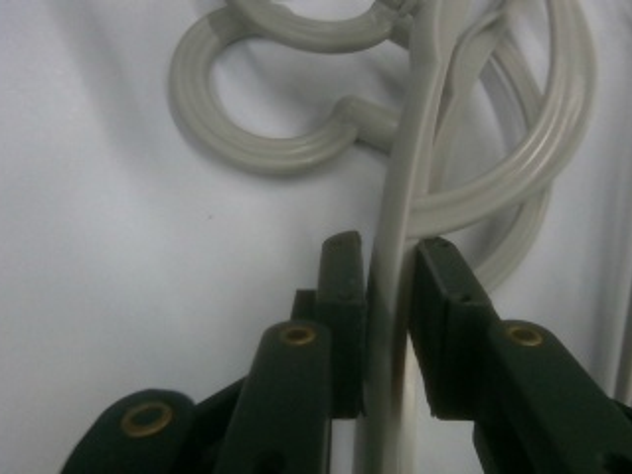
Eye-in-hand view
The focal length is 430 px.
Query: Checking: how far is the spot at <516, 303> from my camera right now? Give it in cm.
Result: Approx. 15.1cm.
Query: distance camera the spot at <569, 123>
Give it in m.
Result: Approx. 0.118m.
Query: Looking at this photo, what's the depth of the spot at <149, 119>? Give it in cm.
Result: Approx. 13.9cm.
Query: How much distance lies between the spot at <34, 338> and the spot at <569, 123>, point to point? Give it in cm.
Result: Approx. 16.0cm.
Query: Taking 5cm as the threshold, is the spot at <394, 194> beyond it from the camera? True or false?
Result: True.
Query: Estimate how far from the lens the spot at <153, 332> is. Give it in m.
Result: Approx. 0.126m.
